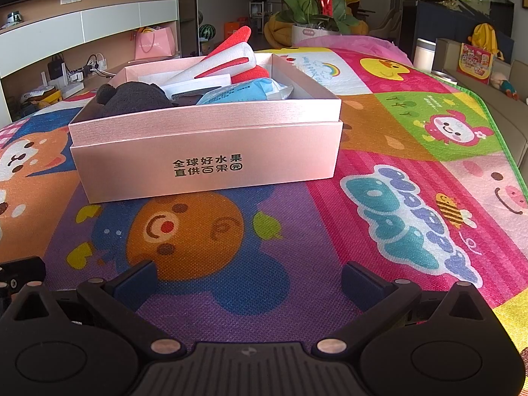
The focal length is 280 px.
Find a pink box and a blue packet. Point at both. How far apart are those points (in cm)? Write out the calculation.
Pink box: at (207, 157), depth: about 18.9 cm
Blue packet: at (241, 91), depth: about 19.8 cm
Difference in the image plane: about 5.6 cm
Depth difference = 19.8 - 18.9 = 0.9 cm
Total distance = sqrt(difference in the image plane^2 + depth difference^2) = sqrt(5.6^2 + 0.9^2) = 5.7 cm
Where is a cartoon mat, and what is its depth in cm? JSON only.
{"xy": [415, 176], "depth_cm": 25.0}
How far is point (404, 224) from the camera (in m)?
0.182
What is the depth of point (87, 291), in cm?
6.9
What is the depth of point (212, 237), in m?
0.175
